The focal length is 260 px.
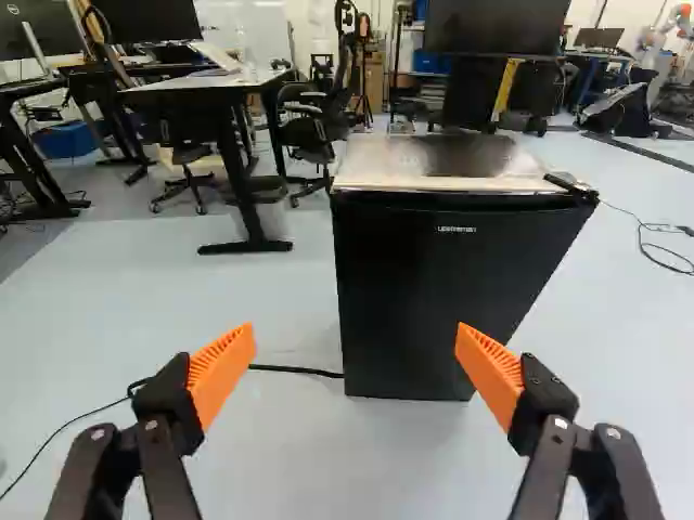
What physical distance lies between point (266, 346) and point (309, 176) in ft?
6.37

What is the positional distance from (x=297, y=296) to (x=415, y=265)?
2.894 ft

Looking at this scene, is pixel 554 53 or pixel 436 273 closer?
pixel 436 273

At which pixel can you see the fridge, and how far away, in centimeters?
[434,293], 58.6 centimeters

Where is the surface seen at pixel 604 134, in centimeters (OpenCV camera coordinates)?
(396.4, -219.8, 405.9)

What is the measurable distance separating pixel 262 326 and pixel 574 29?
7556 mm

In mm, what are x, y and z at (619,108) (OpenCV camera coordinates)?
(3908, -2431, 3725)

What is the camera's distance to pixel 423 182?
19.10 inches

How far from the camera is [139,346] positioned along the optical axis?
1.05m

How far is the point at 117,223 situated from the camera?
1.77 m

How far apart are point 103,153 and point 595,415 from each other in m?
4.50

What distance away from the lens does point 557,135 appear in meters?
4.02

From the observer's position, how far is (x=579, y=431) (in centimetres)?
10.5

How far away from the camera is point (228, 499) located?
2.305 ft

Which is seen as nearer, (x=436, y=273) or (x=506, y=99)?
(x=436, y=273)

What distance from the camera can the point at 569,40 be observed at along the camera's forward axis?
4.86 m

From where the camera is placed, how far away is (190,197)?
2.10 m
